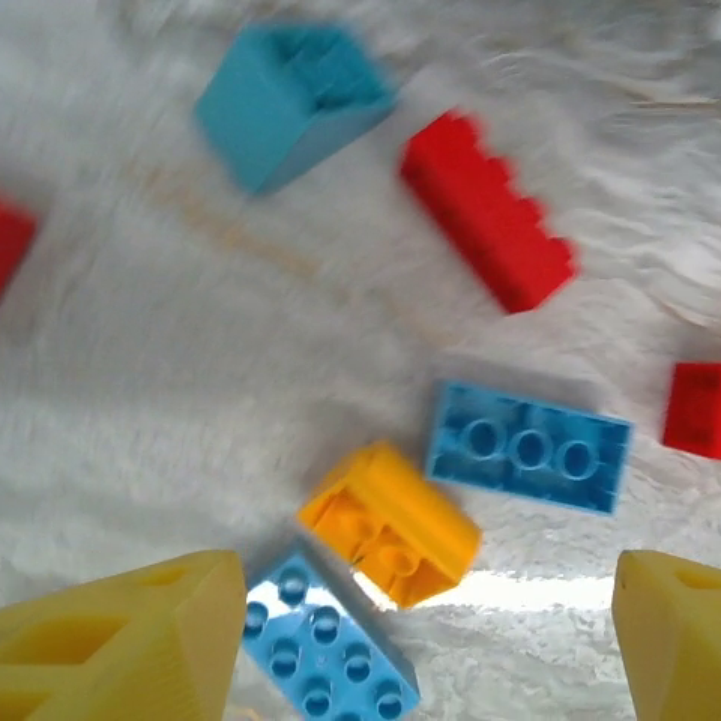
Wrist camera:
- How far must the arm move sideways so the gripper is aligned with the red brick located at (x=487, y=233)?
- 0.018 metres to the right
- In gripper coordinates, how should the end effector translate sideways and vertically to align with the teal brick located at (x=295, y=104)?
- 0.037 metres to the left; 0.066 metres up
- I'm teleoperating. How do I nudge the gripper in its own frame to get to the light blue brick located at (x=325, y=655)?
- 0.032 metres to the left; 0.091 metres down; 0.057 metres forward
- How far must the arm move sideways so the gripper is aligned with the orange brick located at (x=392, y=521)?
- 0.010 metres to the left
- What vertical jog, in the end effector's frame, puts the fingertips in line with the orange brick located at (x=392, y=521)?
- 0.044 metres down
